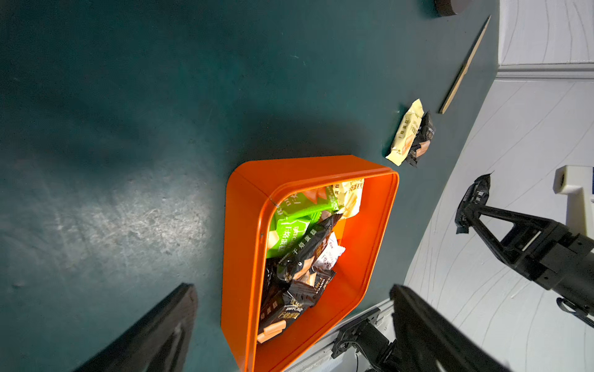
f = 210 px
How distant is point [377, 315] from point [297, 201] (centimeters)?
54.5 cm.
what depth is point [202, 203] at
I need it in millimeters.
156 mm.
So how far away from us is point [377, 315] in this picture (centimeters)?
55.3 cm.
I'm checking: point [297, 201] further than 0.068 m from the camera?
Yes.
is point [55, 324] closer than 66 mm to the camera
No.
